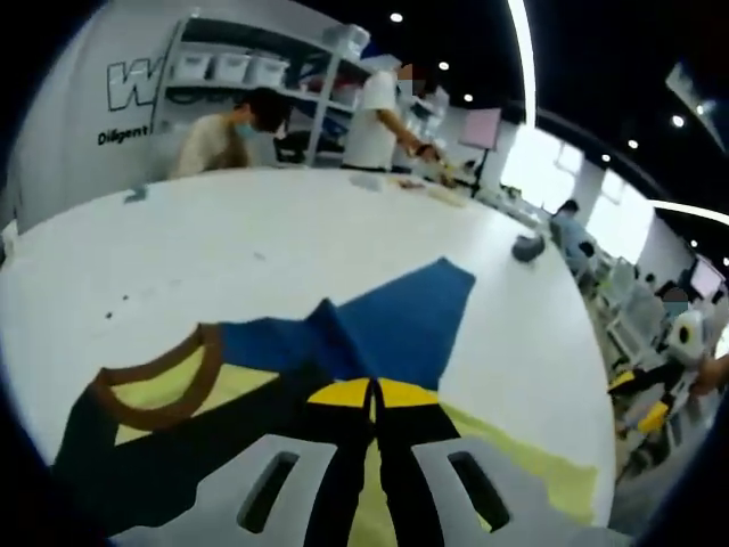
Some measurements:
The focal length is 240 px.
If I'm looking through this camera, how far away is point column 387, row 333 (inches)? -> 10.2 inches.
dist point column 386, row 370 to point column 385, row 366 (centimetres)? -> 0.5 centimetres.
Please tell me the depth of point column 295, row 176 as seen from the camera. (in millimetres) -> 826 millimetres.
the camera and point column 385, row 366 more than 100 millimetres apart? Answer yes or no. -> Yes.
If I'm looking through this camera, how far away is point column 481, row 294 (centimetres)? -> 40.2 centimetres.
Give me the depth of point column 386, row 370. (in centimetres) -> 21.4 centimetres.
